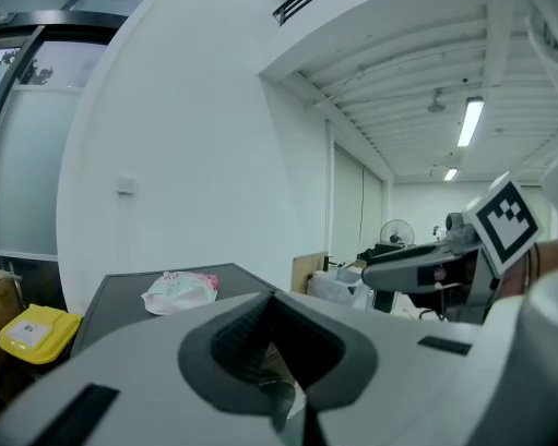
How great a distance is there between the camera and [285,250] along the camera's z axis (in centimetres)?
151.5

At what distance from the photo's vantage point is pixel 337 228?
8.396ft

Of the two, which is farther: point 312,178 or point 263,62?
point 312,178

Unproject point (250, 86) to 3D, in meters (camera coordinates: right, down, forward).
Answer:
(-0.223, -1.142, 1.101)

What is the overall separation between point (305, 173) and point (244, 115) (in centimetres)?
83.5

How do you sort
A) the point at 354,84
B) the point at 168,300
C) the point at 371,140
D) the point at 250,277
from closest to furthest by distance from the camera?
1. the point at 168,300
2. the point at 250,277
3. the point at 354,84
4. the point at 371,140

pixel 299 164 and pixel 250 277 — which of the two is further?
pixel 299 164

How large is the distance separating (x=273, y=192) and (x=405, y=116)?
2.337 m

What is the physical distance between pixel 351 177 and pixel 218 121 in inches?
101.09

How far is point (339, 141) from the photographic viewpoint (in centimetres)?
235.3

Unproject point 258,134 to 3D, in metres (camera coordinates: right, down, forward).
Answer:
(-0.161, -0.712, 1.203)

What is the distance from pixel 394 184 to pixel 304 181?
15.677ft

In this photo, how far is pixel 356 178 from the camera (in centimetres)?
302.9

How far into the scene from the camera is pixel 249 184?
3.904 feet

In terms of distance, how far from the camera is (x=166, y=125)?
74.3cm

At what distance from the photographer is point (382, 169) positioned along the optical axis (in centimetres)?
368.0

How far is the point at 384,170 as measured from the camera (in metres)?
3.846

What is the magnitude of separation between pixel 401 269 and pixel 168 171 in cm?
105.2

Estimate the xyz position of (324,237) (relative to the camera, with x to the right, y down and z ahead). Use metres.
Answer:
(0.563, 0.177, 1.995)

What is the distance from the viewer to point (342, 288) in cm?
144.6

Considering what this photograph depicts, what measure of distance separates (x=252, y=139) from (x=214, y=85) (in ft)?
1.634

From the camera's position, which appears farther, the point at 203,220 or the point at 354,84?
the point at 354,84

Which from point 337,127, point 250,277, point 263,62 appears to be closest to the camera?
point 250,277
